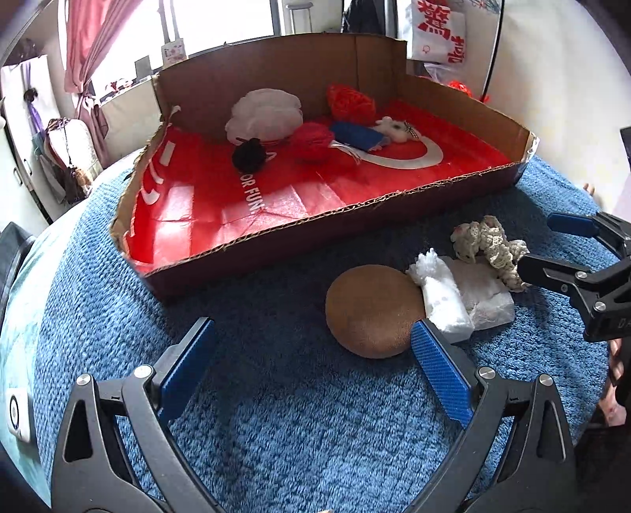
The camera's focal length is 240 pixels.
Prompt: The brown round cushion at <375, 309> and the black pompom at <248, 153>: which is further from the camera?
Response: The black pompom is more distant.

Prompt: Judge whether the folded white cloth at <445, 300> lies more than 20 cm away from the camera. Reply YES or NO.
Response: NO

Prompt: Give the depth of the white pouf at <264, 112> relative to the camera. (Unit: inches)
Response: Looks like 9.4 in.

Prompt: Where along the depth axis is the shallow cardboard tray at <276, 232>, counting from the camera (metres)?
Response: It's roughly 0.115 m from the lens.

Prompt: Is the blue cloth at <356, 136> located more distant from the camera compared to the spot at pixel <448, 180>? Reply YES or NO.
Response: YES

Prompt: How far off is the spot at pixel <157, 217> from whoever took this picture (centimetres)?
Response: 15.2 cm from the camera.

